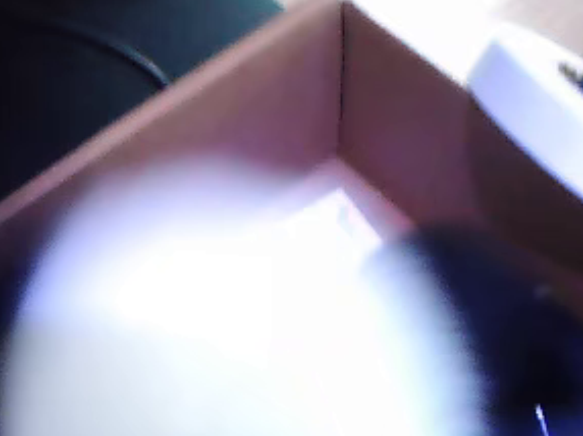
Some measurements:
Question: How far apart are the point at 78,212 and the point at 217,404 in real space, point to point?
A: 4.3 cm
B: 7.4 cm
Answer: B: 7.4 cm

Question: Give me the depth of the point at 23,259.
A: 23.2 cm
B: 100.9 cm
C: 61.8 cm
D: 37.9 cm
Answer: A: 23.2 cm

Question: what is distance of the point at 78,212 to the camera
A: 16.2 cm
B: 23.7 cm
Answer: B: 23.7 cm

Question: Work out which of the point at 217,404 and the point at 331,43 is closer to the camera.
A: the point at 217,404
B: the point at 331,43
Answer: A: the point at 217,404

Question: Determine whether the point at 323,125 is positioned at a distance of less than 20 cm from the camera.
A: Yes
B: No
Answer: B: No

Question: Find the distance between the point at 323,143 and the camera.
A: 49.7 cm
B: 29.7 cm
Answer: B: 29.7 cm

Question: What's the 3D distance the point at 23,259 to the point at 323,143?
A: 10.7 cm
B: 41.4 cm
C: 81.2 cm
D: 21.1 cm
Answer: A: 10.7 cm

Question: Quick one: depth of the point at 121,432?
A: 13.0 cm
B: 9.0 cm
C: 18.8 cm
Answer: C: 18.8 cm

